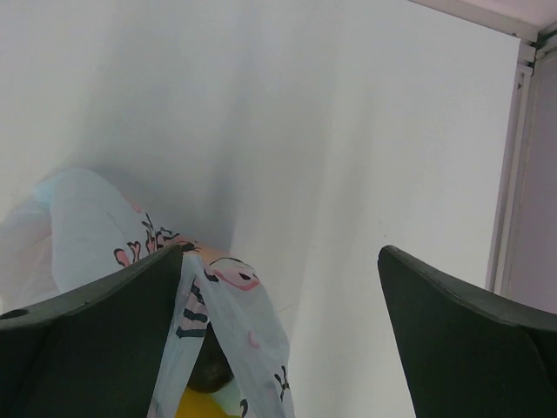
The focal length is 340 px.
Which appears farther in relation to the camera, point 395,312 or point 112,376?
point 395,312

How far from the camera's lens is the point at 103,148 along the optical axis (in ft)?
1.157

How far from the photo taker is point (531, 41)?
48.3 centimetres

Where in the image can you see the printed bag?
(235, 322)

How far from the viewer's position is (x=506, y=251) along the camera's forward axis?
45.0cm

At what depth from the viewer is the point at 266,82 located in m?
0.389

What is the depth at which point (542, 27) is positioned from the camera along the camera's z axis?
47.8 centimetres

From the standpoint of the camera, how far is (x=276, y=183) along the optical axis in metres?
0.385

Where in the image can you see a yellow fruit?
[196,405]

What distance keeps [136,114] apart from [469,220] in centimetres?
41.2

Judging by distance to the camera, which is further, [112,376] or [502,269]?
[502,269]

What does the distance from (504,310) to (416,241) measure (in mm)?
355

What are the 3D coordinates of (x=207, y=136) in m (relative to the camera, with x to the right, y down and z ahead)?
(-0.079, -0.075, 0.372)

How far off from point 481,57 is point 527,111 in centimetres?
10.3

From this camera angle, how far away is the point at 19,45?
34.6cm

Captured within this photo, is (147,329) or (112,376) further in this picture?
(147,329)

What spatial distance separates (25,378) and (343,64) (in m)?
0.417

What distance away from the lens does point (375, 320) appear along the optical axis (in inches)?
15.73

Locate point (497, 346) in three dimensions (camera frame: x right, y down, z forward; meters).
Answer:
(0.045, 0.029, 0.070)

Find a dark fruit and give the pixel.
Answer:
(209, 370)
